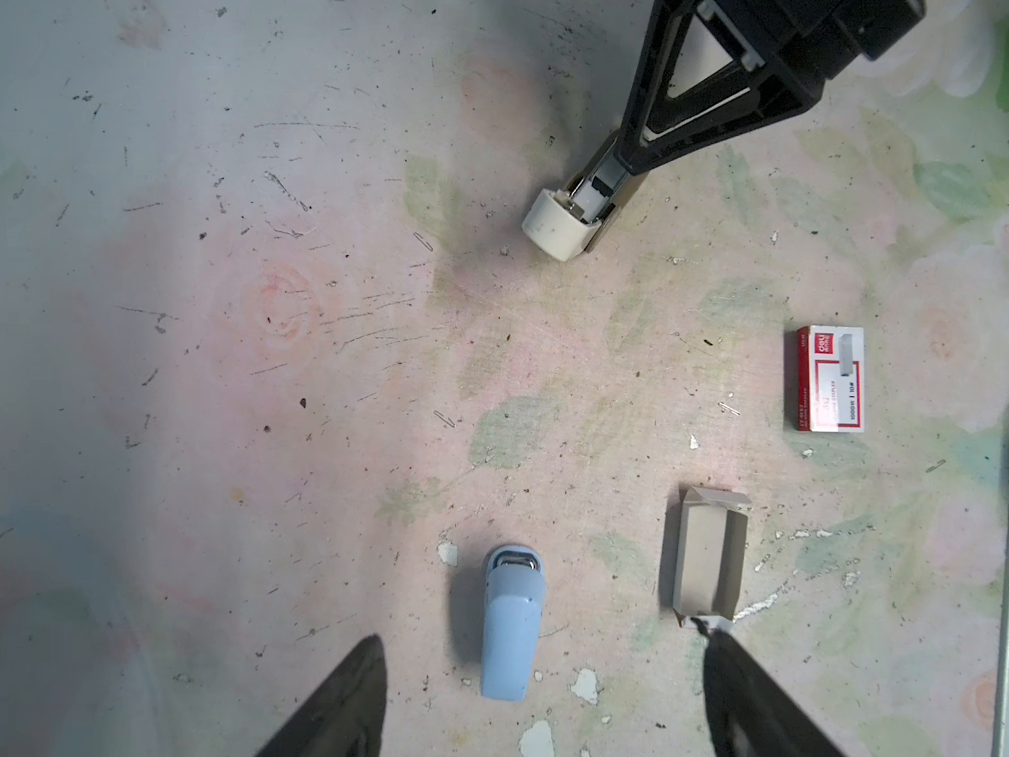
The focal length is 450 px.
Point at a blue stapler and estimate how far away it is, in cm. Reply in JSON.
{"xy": [511, 623], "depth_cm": 19.4}
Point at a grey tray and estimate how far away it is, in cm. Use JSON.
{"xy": [703, 554], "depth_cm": 23.4}
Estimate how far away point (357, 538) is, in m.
0.223
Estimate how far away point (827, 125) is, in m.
0.249
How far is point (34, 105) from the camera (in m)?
0.219
